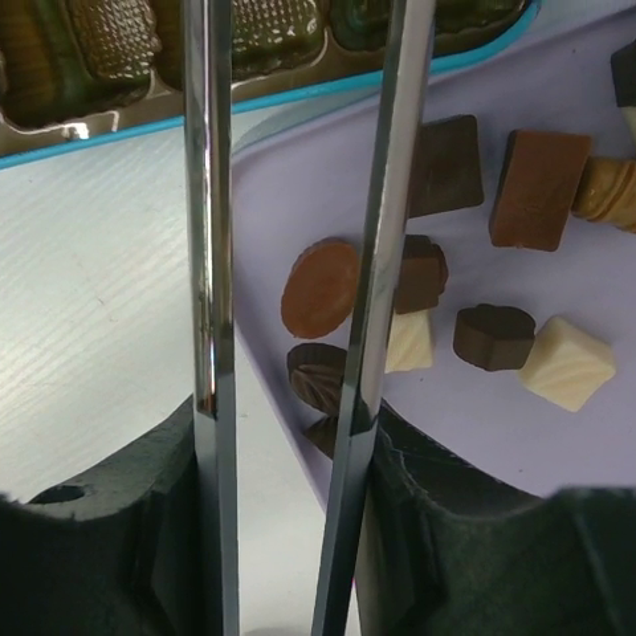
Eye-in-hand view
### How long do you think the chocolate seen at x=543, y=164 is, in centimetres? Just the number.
3.4

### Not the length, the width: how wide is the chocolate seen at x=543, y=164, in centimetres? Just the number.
2.2

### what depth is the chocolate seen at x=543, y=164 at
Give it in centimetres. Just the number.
16.7

